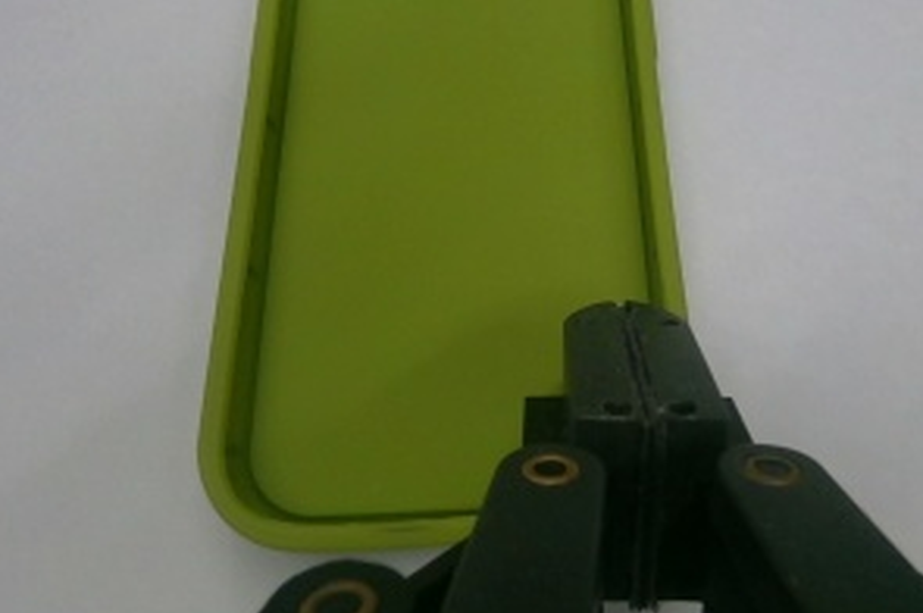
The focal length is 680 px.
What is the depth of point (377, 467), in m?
0.11
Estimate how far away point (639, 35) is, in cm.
14.0
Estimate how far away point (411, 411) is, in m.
0.11
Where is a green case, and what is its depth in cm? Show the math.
Position in the image: (452, 195)
Edges: (226, 248), (674, 248)
Size in pixels = 674 - 226 = 448 px
Real size ≈ 7.9 cm
Distance = focal length * real size / size in pixels = 680 * 7.9 / 448 = 12.0 cm
